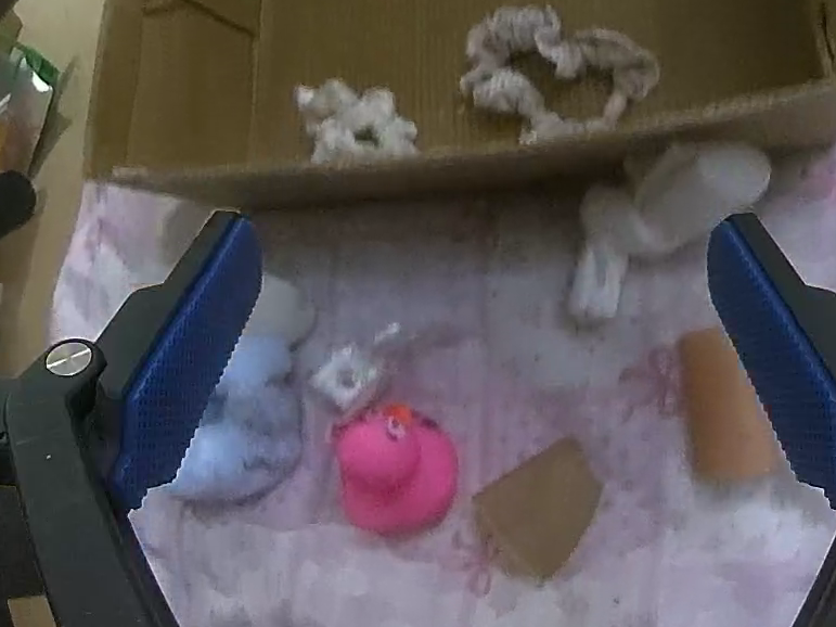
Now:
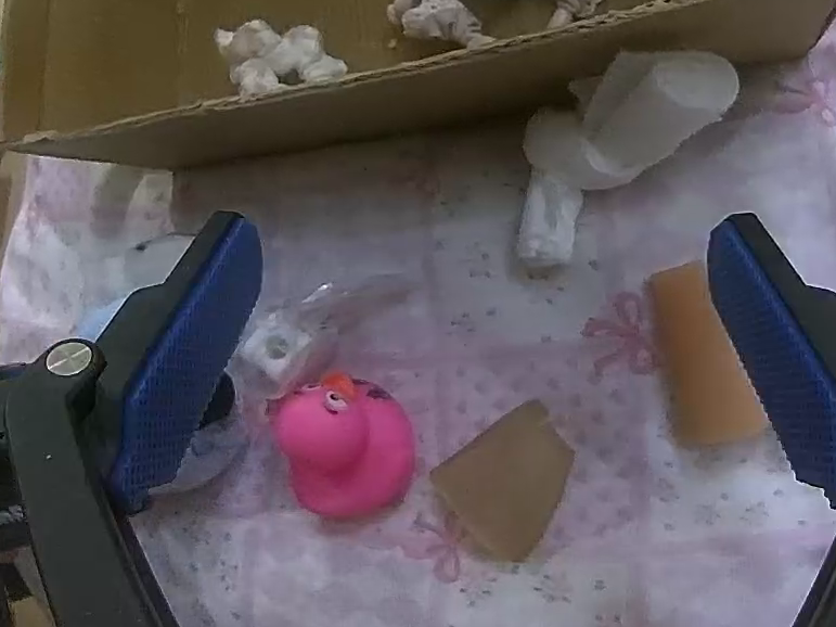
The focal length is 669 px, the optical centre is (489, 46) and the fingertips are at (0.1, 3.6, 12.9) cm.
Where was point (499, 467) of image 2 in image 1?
[532, 494]
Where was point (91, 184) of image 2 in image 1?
[159, 216]
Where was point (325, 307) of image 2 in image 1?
[392, 346]
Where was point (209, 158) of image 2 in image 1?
[281, 203]
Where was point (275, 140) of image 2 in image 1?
[348, 193]
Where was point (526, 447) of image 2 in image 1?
[558, 477]
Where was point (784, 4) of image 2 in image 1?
[812, 110]
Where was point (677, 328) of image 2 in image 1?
[701, 379]
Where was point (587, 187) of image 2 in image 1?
[632, 253]
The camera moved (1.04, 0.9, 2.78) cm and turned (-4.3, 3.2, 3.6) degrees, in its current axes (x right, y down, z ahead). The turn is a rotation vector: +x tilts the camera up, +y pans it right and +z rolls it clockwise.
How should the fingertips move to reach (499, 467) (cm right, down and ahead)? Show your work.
Same point in image 1: (532, 494)
Lens distortion: too large to triangulate
Estimated depth ~ 16.2 cm
Right of the camera ~ 0.3 cm
Down from the camera ~ 11.9 cm
From the fingertips = (right, down, depth) - fingertips = (0.3, 11.9, 16.2) - (0.1, 3.6, 12.9) = (0.2, 8.3, 3.3) cm
Between the fingers? no
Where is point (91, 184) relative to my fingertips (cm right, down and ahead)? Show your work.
Same point in image 1: (159, 216)
Lens distortion: too large to triangulate
Estimated depth ~ 29.2 cm
Right of the camera ~ -20.3 cm
Down from the camera ~ 7.1 cm
From the fingertips = (right, down, depth) - fingertips = (-20.3, 7.1, 29.2) - (0.1, 3.6, 12.9) = (-20.4, 3.5, 16.3) cm
Between the fingers? no
